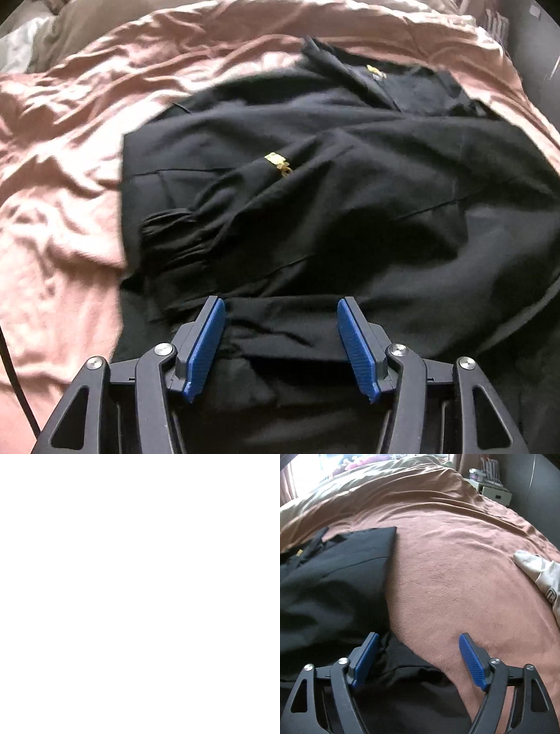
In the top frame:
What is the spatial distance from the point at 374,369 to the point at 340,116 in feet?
0.60

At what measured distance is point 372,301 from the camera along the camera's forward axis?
120 millimetres

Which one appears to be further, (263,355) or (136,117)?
(136,117)

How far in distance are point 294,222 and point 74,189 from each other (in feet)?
0.73

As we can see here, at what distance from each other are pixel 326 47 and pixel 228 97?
15.2 centimetres

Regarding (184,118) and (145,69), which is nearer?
(184,118)

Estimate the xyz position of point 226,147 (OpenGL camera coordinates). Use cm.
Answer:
(-3.8, 5.6, -16.4)

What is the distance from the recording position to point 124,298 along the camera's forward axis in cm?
12.3

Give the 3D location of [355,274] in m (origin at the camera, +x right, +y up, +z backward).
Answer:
(0.041, -0.026, -0.129)

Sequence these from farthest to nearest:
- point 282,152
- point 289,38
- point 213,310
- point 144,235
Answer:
point 289,38, point 282,152, point 144,235, point 213,310

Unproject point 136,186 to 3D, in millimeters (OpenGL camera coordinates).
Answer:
(-96, 28, -145)

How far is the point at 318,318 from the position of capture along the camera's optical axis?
0.373ft

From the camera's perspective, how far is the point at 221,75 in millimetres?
272

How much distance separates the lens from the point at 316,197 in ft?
0.45

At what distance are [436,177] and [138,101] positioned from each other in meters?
0.34

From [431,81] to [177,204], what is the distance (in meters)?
0.35

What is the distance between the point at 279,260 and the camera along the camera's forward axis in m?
0.13

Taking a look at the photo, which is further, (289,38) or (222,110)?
(289,38)

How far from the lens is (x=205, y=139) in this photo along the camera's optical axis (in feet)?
0.55

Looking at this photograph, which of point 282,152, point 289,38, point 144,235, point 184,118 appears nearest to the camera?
point 144,235

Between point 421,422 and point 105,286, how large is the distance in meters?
0.18

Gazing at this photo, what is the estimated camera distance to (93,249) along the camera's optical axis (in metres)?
0.14

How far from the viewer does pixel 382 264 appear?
0.13 meters
